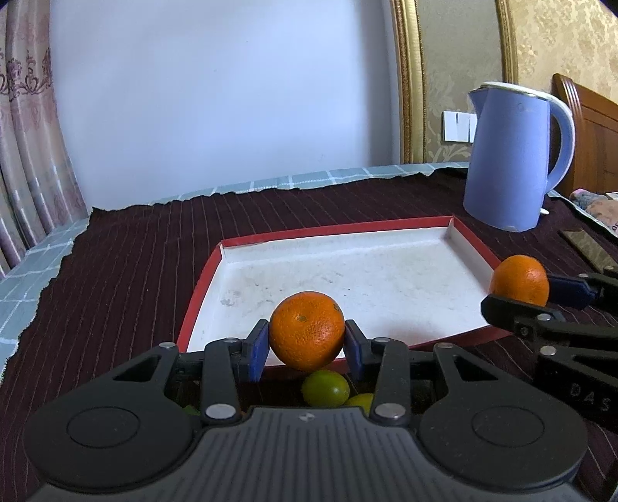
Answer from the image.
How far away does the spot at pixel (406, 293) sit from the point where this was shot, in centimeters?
Around 29.1 centimeters.

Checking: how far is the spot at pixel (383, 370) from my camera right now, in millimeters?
Around 80 millimeters.

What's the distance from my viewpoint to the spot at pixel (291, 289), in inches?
Around 12.5 inches.

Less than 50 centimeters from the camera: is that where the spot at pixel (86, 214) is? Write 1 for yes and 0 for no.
0

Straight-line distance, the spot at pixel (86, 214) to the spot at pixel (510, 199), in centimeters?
Around 137.0 centimeters.

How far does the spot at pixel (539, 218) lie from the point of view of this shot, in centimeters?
Around 38.6 centimeters.

